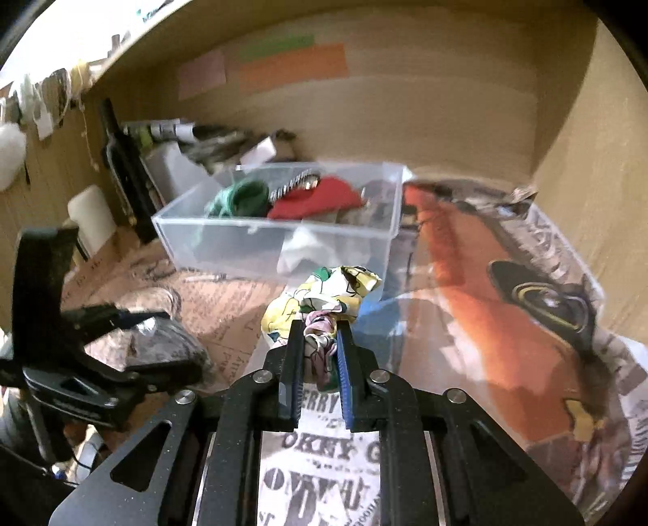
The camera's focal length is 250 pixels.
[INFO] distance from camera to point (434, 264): 24.4 cm
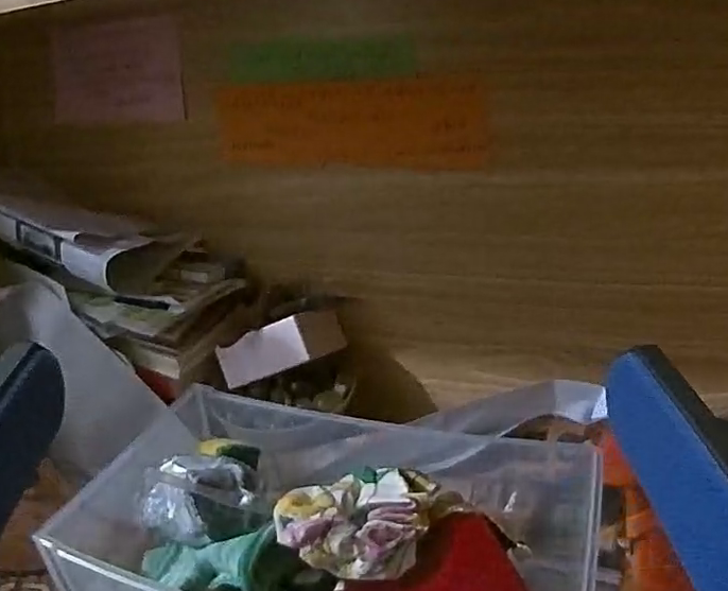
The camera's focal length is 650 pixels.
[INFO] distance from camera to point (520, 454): 35.9 cm
